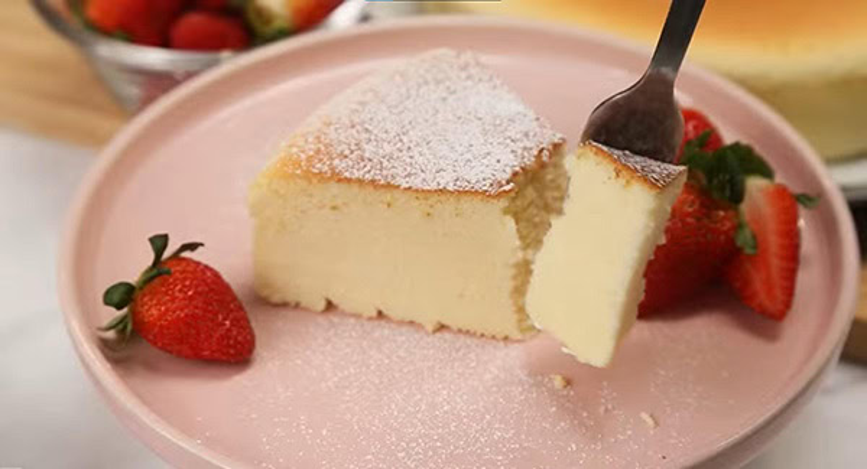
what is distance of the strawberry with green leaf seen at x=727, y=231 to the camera It's roughly 19.0 in from the lens.
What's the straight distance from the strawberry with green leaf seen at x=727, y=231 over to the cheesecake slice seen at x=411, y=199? My estimate is 3.8 in.
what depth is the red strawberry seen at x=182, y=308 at 17.9 in or so.
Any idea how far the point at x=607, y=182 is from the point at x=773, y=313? That's roughly 3.4 in.
